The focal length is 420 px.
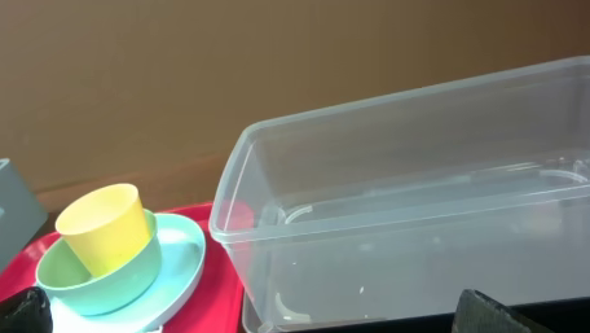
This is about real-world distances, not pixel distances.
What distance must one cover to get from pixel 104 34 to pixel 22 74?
14.6cm

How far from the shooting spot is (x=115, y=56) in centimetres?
56.8

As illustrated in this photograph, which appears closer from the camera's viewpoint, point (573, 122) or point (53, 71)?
point (573, 122)

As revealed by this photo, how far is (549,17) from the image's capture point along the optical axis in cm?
55.7

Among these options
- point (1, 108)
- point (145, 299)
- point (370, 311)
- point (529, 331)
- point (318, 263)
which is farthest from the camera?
point (1, 108)

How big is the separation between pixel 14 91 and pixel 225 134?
0.326 m

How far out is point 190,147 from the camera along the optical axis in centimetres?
63.6

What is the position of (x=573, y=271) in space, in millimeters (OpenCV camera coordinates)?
(184, 69, 299)

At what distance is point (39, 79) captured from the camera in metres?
0.580

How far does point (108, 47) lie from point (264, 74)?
224mm

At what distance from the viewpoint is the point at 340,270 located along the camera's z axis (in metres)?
0.281

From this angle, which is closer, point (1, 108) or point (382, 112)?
point (382, 112)

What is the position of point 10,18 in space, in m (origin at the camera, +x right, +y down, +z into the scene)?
(-0.395, -0.206, 0.539)

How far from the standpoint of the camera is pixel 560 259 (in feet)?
0.966

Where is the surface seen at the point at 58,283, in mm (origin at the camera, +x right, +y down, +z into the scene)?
(-216, 107, 365)

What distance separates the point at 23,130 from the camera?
2.024 feet

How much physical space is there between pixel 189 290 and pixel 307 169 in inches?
6.51

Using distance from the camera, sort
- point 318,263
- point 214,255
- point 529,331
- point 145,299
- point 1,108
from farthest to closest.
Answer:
1. point 1,108
2. point 214,255
3. point 145,299
4. point 318,263
5. point 529,331

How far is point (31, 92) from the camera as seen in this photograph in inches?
23.19

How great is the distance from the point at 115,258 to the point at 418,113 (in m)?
0.303

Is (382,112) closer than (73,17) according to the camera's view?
Yes

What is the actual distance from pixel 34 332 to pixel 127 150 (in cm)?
59.5

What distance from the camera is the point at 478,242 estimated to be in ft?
0.903
